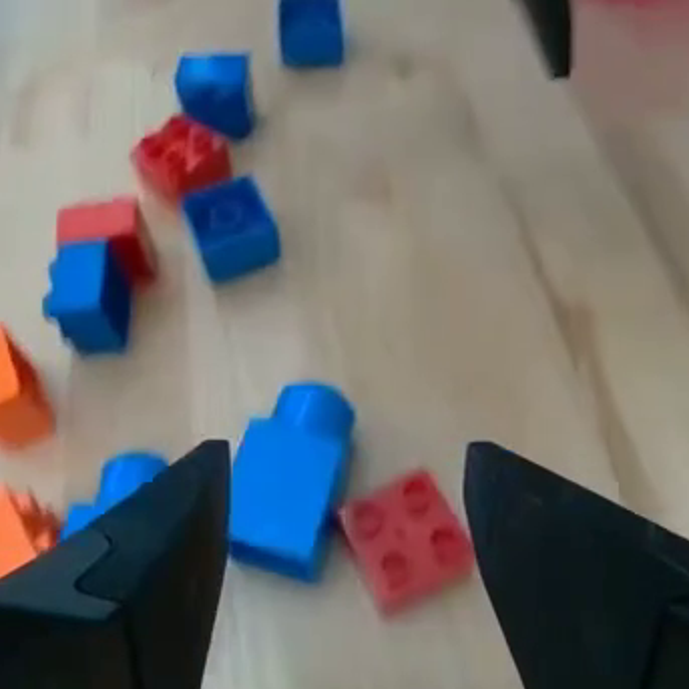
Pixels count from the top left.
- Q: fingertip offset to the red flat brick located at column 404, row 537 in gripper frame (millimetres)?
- 24 millimetres to the right; 56 millimetres down; 66 millimetres forward.
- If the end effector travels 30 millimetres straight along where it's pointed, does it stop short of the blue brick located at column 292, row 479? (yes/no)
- Yes.
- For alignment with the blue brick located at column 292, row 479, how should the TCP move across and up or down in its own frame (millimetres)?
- 9 millimetres to the left; 41 millimetres down.
